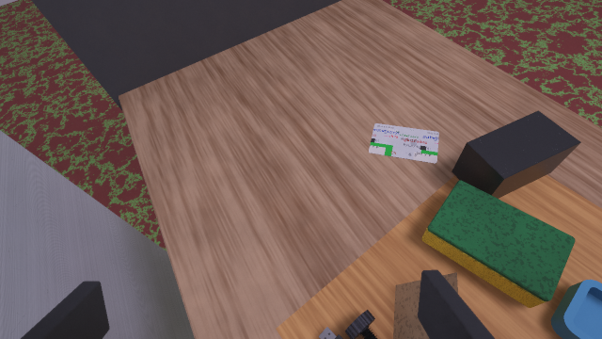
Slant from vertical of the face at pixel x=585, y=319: 90°
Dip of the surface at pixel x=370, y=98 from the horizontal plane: 0°
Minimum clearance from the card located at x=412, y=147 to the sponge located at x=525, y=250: 0.05 m
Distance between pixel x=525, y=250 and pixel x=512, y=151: 0.10 m
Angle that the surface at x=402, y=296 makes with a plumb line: 29°
